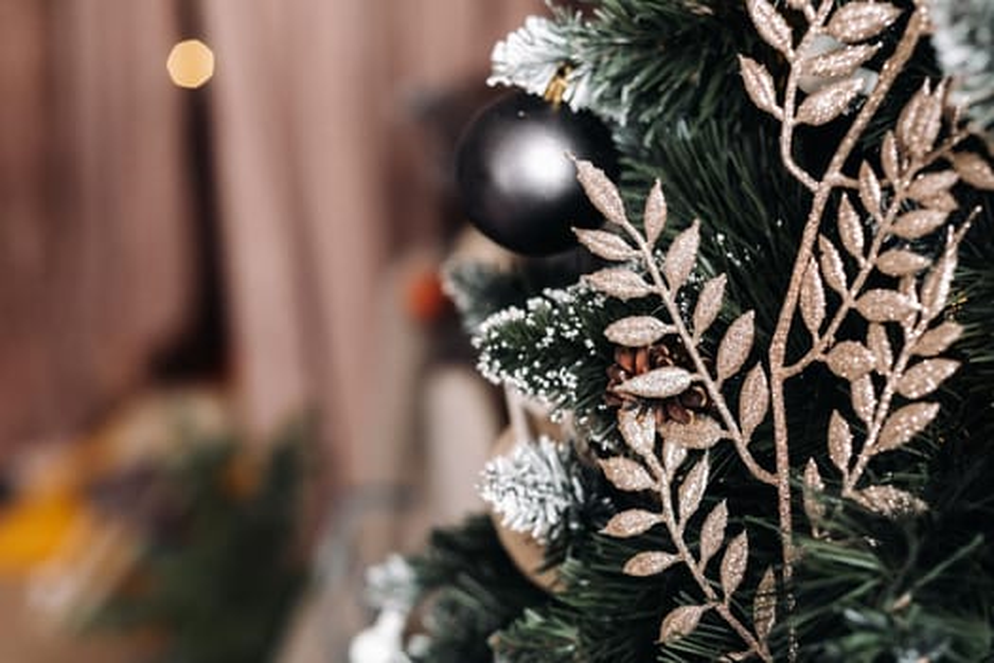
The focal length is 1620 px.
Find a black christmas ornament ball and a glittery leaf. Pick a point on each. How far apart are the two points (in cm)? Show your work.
Black christmas ornament ball: pixel (531, 173), depth ≈ 76.7 cm
Glittery leaf: pixel (754, 400), depth ≈ 71.0 cm
Difference across the image ≈ 14.3 cm
Depth difference = 76.7 - 71.0 = 5.7 cm
Straight-line distance = √(difference across the image² + depth difference²) = √(14.3² + 5.7²) = 15.4 cm
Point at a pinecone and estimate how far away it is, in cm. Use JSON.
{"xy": [652, 362], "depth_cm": 72.5}
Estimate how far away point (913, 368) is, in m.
0.68
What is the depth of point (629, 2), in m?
0.73
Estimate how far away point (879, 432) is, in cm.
68.9
